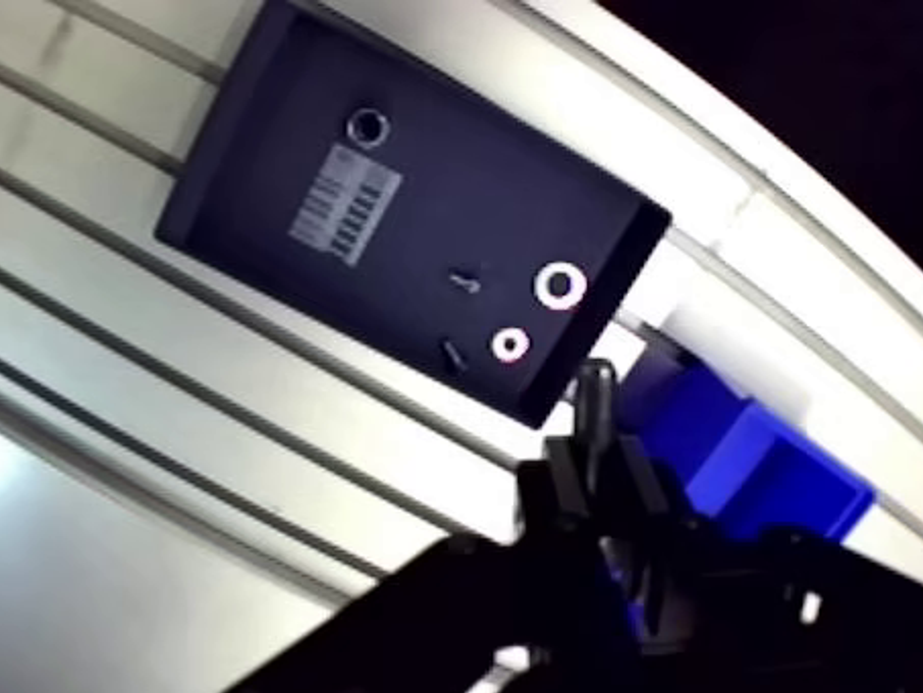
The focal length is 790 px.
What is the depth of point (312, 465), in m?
0.42
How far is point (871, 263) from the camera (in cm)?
38.8
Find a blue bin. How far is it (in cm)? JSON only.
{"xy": [763, 480], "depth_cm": 42.7}
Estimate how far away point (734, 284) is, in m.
0.40
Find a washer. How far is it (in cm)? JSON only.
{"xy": [563, 302], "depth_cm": 38.1}
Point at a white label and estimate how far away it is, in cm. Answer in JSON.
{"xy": [355, 184], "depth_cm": 35.9}
